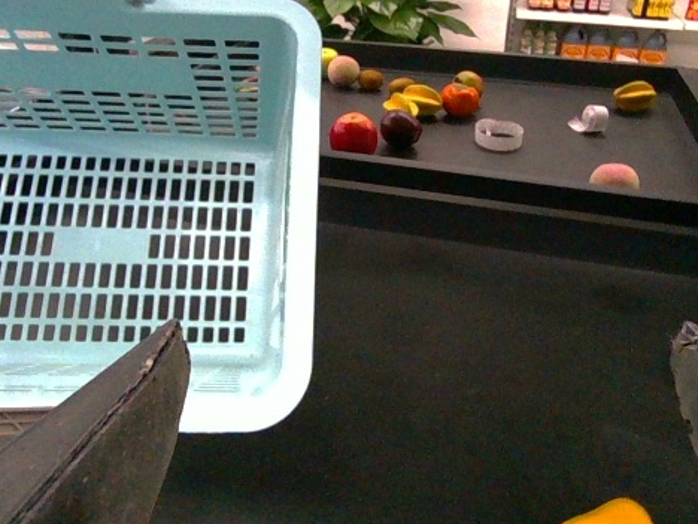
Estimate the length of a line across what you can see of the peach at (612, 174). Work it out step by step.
True size ≈ 7.4 cm
Opposite edges: (593, 172), (639, 177)
Size in pixels = √((639 - 593)² + (177 - 172)²) = 46 px
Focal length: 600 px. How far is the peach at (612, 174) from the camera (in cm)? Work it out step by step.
Distance from the camera = focal length · true size / size in pixels = 600 · 7.4 / 46 = 96.5 cm
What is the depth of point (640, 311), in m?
0.76
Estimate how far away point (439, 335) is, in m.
0.72
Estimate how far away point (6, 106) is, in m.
0.49
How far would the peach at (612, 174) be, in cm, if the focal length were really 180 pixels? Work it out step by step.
Distance from the camera = focal length · true size / size in pixels = 180 · 7.4 / 46 = 29.0 cm
